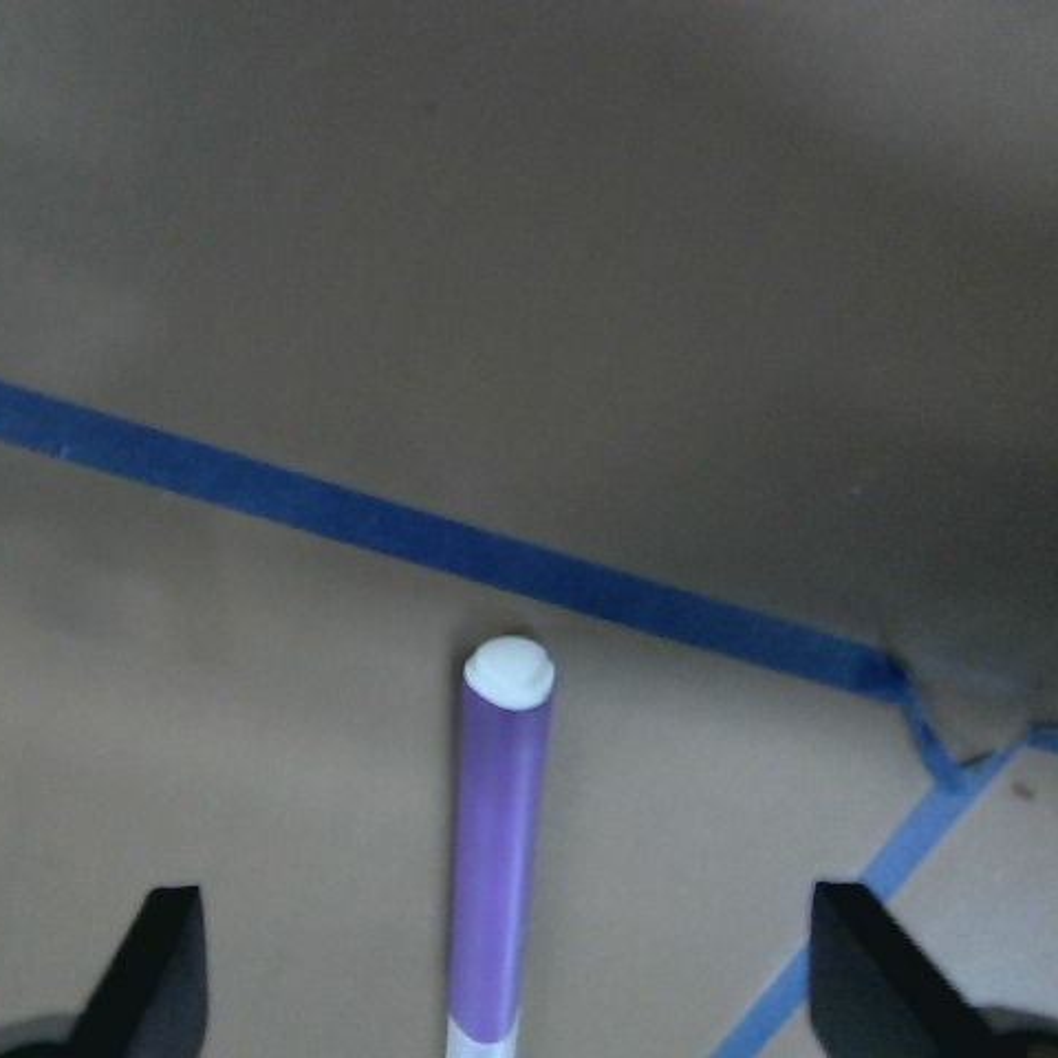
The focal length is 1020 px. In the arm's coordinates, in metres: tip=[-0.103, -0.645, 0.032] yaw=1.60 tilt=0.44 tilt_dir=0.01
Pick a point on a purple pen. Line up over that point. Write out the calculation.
Purple pen: at (508, 693)
Going straight down, the gripper lands at: (502, 774)
Offset right in the picture ~ 0.001 m
Offset up in the picture ~ 0.019 m
Picture right, in the arm's axes = (cos(yaw), sin(yaw)) = (cos(1.60), sin(1.60)) = (-0.029, 1.000)
Picture up, in the arm's axes = (-sin(yaw), cos(yaw)) = (-1.000, -0.029)
Move = offset right * picture right + offset up * picture up = 0.001 * (-0.029, 1.000) + 0.019 * (-1.000, -0.029) = (-0.019, 0.000) m
New position = tip + move = (-0.103, -0.645) + (-0.019, 0.000) = (-0.122, -0.645) m
Length of the move = sqrt((-0.019)**2 + 0.000**2) = 0.019 m
Lined up to begin with (within 0.02 m)? 0.019 < 0.02, so yes
